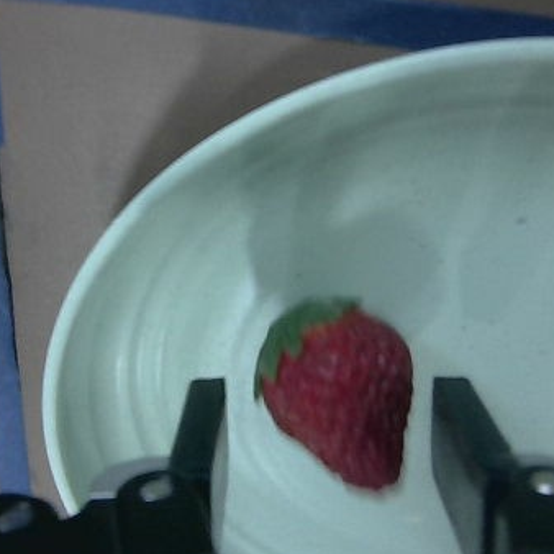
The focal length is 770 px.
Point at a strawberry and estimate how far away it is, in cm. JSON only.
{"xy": [335, 366], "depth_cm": 14.7}
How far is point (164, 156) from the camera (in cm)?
15.7
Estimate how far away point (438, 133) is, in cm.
13.5
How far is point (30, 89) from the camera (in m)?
0.153
